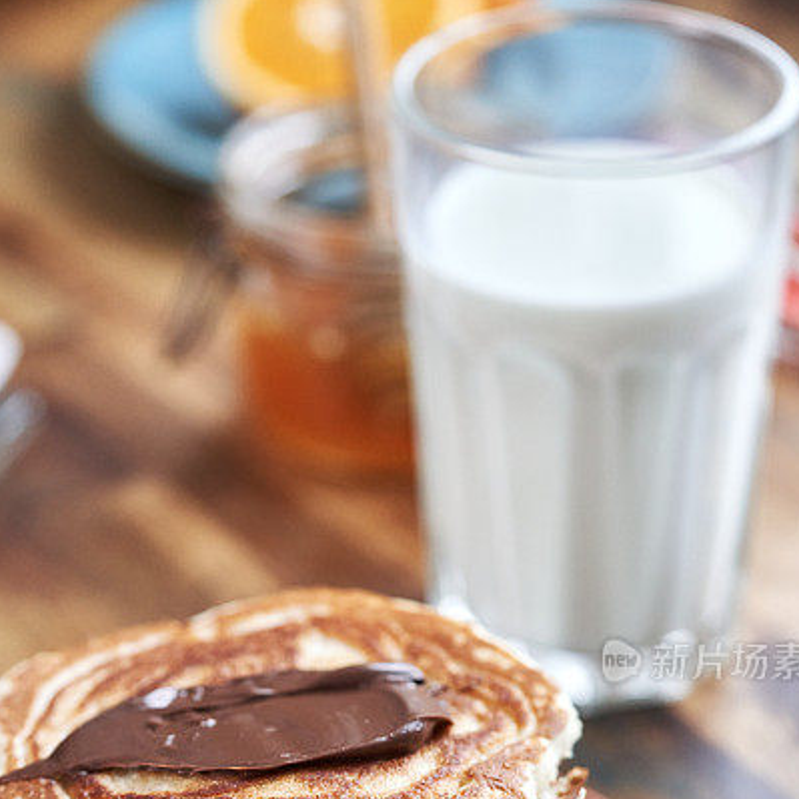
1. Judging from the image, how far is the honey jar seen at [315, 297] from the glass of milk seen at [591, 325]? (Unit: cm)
~11 cm
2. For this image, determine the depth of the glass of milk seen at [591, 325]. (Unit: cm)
~58 cm
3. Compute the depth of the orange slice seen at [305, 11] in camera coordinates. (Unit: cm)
~78 cm
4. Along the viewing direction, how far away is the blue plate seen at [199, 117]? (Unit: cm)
~79 cm
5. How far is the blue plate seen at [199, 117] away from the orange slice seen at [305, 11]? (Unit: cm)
~4 cm
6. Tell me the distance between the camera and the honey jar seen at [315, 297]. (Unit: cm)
~67 cm
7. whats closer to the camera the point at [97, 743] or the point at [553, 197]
the point at [97, 743]
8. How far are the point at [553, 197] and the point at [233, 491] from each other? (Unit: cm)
~13 cm
